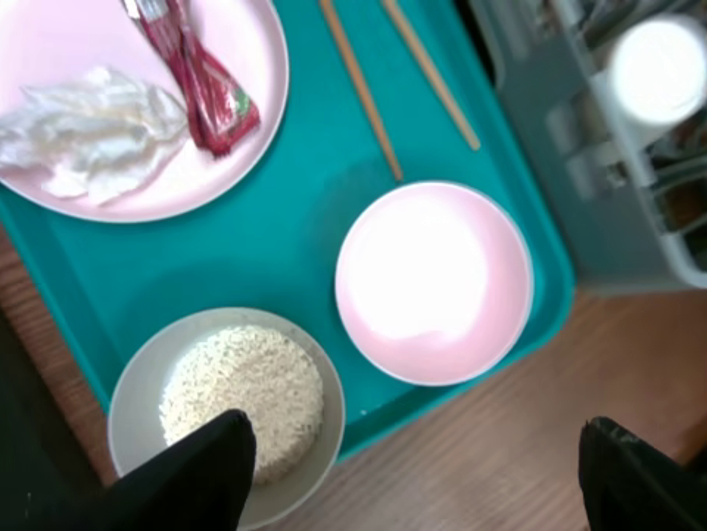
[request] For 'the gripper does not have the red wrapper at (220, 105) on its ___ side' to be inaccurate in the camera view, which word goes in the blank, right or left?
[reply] left
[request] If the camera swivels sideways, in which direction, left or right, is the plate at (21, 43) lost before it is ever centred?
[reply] right
